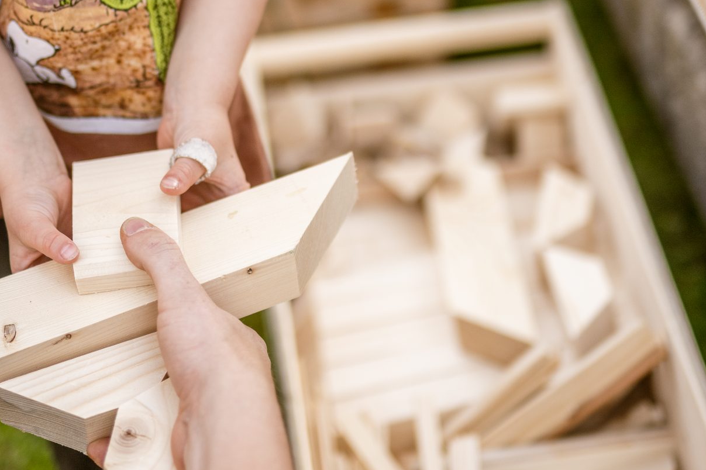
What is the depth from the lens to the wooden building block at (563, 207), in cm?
205.7
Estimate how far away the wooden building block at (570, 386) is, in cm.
168.8
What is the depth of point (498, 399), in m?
1.73
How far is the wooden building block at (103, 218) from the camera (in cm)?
101.2
